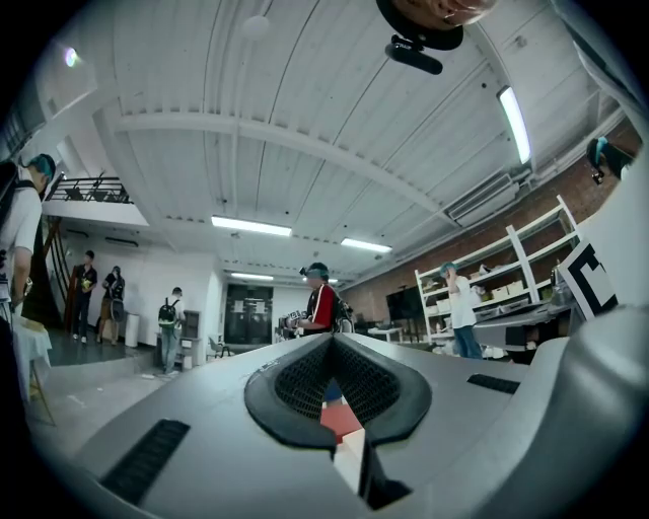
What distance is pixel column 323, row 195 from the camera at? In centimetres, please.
226.7 centimetres.
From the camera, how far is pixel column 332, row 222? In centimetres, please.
290.8 centimetres.
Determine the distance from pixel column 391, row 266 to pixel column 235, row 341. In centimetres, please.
559.9 centimetres.
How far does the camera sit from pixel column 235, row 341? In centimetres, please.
413.7 centimetres.
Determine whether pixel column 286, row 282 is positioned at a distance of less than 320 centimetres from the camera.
No.
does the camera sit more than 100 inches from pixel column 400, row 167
No.
